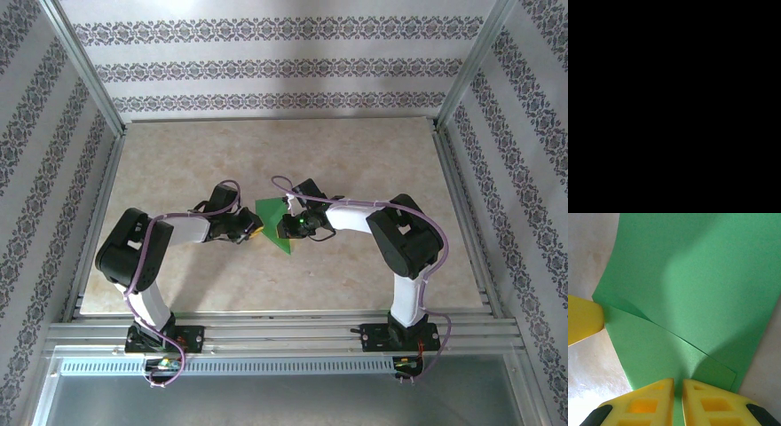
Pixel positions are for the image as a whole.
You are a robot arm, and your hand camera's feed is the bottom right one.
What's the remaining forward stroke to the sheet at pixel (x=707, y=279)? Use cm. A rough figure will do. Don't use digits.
one centimetre

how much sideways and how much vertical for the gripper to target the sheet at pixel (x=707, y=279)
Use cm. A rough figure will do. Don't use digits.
right one centimetre, then up six centimetres

